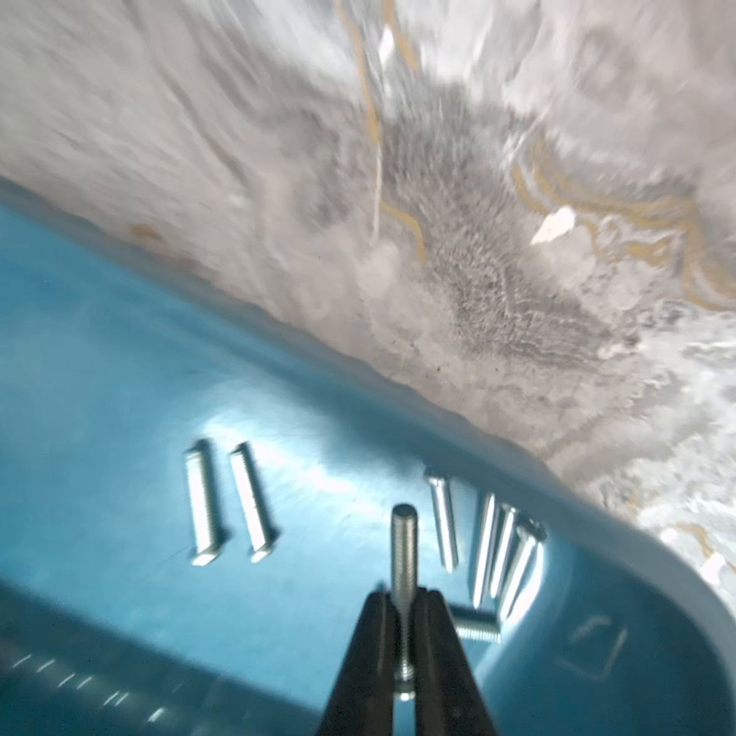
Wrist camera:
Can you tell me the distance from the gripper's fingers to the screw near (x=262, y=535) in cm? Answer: 6.4 centimeters
